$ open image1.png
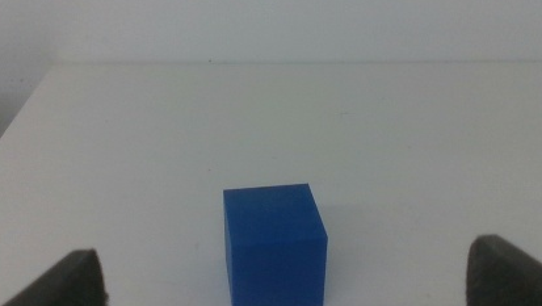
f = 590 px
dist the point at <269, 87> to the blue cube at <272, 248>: 311 mm
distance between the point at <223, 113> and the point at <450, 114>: 207 mm
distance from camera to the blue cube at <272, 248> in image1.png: 308 mm
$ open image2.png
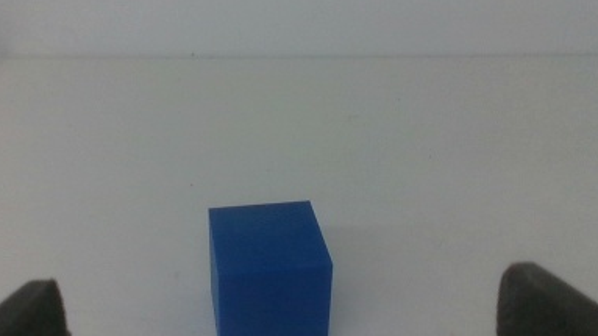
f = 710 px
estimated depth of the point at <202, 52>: 632 mm
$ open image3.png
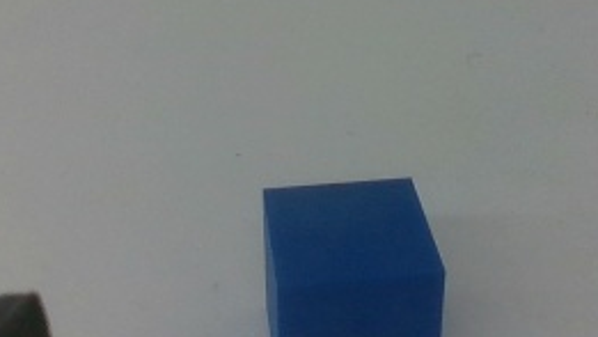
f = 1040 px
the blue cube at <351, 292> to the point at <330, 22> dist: 296 mm
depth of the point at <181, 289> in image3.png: 391 mm
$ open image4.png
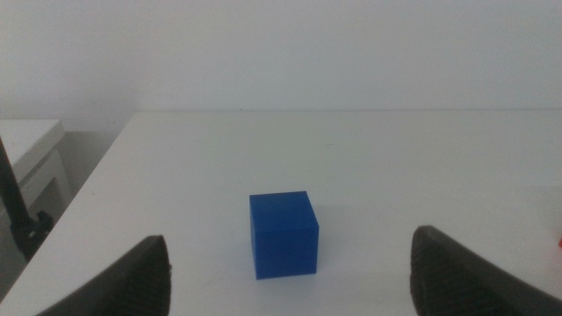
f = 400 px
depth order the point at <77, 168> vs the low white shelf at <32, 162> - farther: the point at <77, 168>
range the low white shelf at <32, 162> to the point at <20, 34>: 195 mm
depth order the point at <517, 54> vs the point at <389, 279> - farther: the point at <517, 54>
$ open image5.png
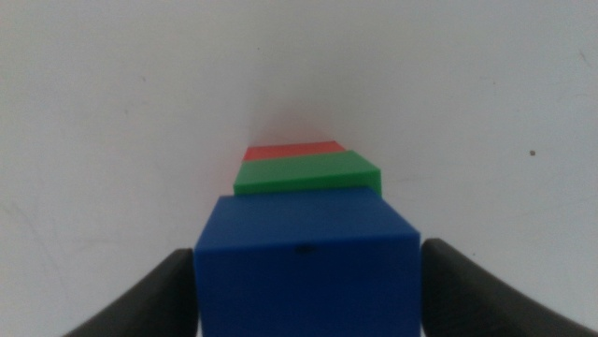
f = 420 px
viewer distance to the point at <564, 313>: 267 mm
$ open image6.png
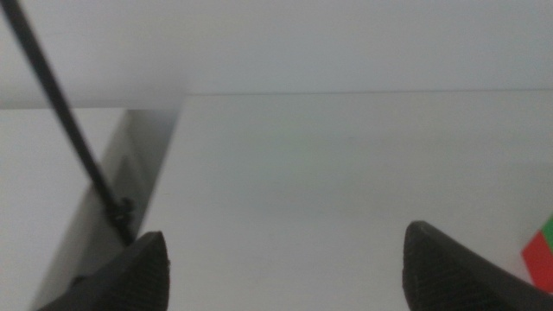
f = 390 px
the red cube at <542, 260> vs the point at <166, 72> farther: the point at <166, 72>
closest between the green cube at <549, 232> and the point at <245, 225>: the green cube at <549, 232>
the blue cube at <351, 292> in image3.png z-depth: 310 mm
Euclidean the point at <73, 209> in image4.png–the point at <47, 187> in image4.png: 210 mm
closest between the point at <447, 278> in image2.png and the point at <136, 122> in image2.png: the point at <447, 278> in image2.png
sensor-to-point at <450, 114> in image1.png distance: 542 mm
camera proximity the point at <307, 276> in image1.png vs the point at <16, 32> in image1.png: the point at <307, 276> in image1.png
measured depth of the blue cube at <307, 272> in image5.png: 115 mm
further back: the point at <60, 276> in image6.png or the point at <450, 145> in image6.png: the point at <450, 145> in image6.png
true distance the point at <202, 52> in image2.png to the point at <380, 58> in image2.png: 163 mm
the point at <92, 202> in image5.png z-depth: 235 mm
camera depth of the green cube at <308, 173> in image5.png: 180 mm
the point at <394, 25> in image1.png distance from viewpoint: 620 mm
